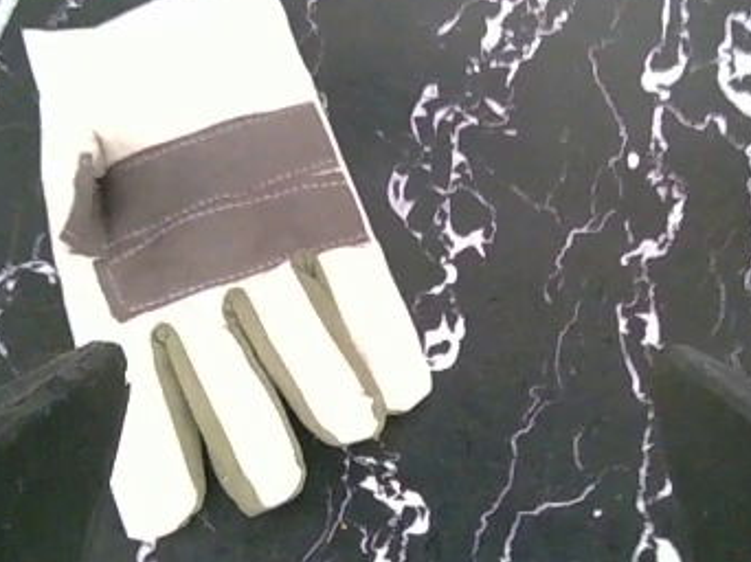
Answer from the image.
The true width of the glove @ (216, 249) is 13.2 cm.
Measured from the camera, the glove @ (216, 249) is 36.8 cm away.
